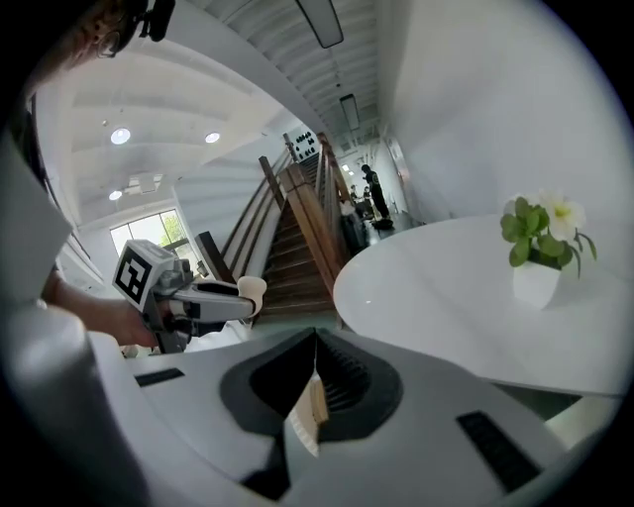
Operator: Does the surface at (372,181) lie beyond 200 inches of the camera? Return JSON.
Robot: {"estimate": false}
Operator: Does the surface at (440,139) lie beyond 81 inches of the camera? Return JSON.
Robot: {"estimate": false}
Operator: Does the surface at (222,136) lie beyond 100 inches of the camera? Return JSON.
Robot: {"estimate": true}
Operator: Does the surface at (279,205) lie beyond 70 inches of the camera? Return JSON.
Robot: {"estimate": true}
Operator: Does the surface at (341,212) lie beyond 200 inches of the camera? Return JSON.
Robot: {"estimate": false}
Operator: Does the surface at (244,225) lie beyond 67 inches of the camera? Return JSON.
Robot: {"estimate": true}
